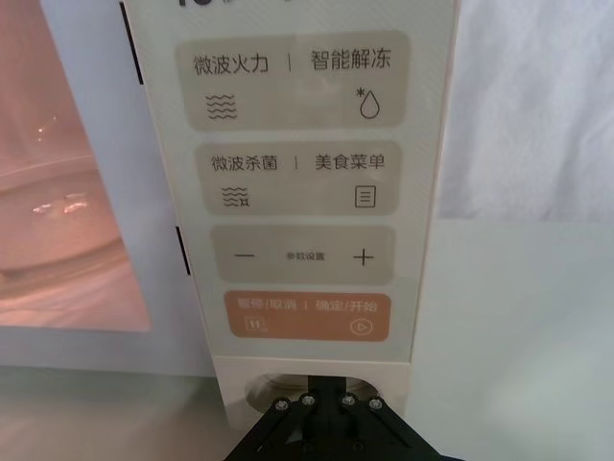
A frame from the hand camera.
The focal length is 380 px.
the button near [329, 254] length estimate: 57 millimeters
